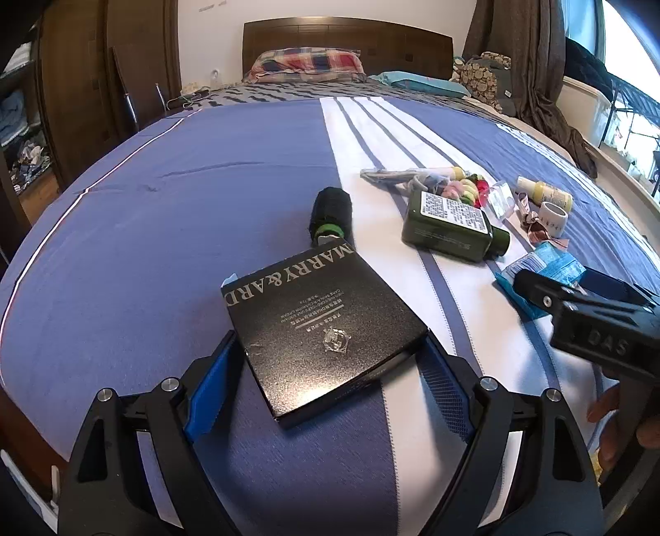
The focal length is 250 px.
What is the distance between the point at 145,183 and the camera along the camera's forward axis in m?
0.250

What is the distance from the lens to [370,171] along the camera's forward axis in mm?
239

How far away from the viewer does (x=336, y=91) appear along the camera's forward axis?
830mm

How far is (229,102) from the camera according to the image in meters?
0.706

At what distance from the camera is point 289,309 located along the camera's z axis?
0.351ft

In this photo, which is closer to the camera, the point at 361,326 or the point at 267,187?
the point at 361,326

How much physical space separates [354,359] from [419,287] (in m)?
0.072

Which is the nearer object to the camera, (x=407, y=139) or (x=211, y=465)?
(x=211, y=465)

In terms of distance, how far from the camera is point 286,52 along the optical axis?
3.437 ft

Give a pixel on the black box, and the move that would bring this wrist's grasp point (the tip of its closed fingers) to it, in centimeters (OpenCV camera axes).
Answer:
(321, 329), offset (-0.4, -0.9, -3.0)

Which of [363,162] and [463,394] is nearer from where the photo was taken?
[463,394]

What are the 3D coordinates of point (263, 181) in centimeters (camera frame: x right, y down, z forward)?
(-6.7, -8.3, 23.4)

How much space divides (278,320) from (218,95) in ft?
4.149

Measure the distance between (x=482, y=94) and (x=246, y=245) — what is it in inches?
69.72

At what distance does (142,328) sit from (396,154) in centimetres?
32.4

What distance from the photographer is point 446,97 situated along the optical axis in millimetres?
1097

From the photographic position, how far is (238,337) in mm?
98

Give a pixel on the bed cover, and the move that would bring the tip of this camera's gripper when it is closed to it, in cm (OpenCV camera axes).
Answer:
[165,215], offset (-15.3, -8.2, 6.6)

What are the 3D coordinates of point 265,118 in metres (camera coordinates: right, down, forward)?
(-0.133, -0.299, 0.442)
